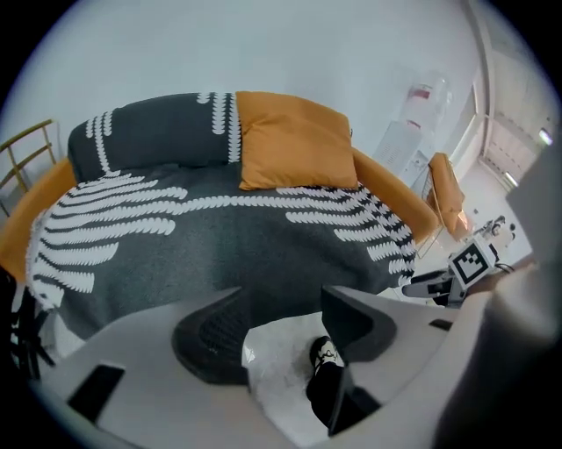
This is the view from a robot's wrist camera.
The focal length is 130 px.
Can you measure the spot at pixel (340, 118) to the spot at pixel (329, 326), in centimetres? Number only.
70.3

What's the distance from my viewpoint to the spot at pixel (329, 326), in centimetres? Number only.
7.0

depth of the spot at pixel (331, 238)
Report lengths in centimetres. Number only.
32.7

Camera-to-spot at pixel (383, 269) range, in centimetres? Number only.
32.5

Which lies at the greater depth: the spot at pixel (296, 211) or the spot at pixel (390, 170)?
spot at pixel (390, 170)

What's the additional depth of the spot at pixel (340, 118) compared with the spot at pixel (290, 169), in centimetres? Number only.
7.9

